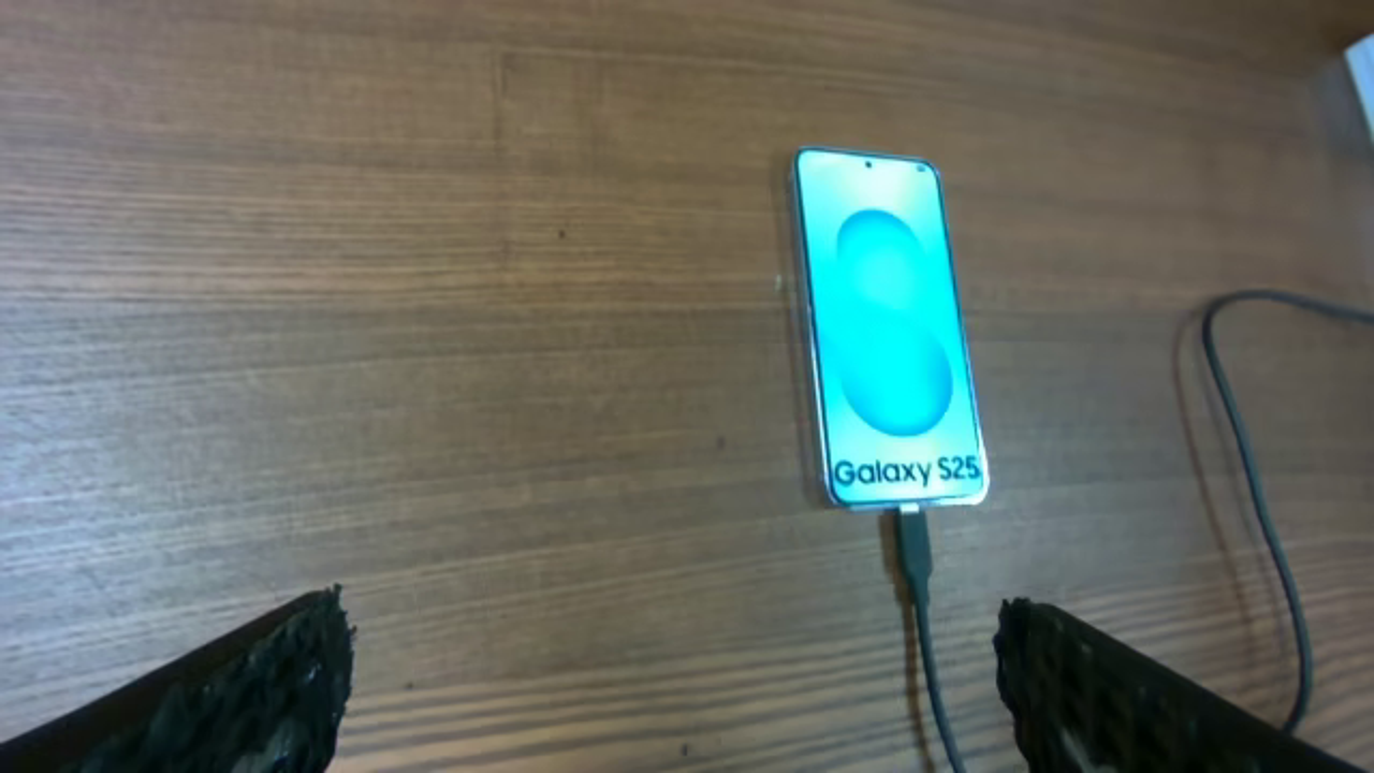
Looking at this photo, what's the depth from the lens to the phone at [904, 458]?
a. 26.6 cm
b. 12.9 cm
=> a. 26.6 cm
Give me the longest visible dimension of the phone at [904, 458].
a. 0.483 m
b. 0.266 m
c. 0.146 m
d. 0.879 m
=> c. 0.146 m
